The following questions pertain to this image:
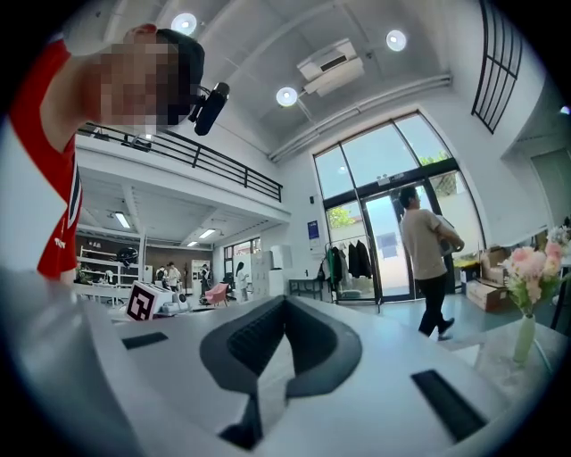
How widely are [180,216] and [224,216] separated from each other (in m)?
1.293

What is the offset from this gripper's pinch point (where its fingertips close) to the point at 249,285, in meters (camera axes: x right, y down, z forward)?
(-1.348, 1.967, 4.336)

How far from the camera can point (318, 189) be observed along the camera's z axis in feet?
11.560

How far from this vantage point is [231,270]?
5714 millimetres

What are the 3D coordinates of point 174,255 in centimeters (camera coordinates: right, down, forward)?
(-528.6, 128.9, 511.2)

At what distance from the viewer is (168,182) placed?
1.744 meters

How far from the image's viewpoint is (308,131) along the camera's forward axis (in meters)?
3.399

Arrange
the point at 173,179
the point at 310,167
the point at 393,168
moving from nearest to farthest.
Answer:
the point at 173,179, the point at 393,168, the point at 310,167

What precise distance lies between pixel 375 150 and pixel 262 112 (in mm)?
3640

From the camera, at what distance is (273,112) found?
11.842 ft

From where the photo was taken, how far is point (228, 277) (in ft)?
17.556

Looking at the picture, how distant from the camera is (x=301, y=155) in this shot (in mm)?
4007

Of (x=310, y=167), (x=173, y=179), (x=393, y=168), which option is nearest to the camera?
(x=173, y=179)

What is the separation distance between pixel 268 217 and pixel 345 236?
77.45 inches

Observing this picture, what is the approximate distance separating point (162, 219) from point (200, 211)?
4.831ft

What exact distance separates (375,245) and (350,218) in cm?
86.6

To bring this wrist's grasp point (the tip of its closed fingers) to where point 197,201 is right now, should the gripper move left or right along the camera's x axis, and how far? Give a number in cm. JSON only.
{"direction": "left", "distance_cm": 173.8}

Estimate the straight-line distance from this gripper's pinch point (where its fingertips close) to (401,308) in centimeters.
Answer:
307.0

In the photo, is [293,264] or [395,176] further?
[293,264]

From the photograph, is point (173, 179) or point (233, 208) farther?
point (233, 208)

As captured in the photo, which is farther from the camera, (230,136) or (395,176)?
(230,136)

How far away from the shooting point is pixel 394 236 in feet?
7.961

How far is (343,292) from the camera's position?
2.942 m

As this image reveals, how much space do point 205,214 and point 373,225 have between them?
13.670 feet

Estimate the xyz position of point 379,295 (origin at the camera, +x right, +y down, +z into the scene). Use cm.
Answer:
(195.4, 144.2, 235.0)

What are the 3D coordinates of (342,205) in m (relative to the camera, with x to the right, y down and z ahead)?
(1.398, -0.575, 3.280)

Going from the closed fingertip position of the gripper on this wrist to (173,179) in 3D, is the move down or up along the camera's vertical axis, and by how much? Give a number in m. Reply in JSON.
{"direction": "up", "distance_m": 0.882}
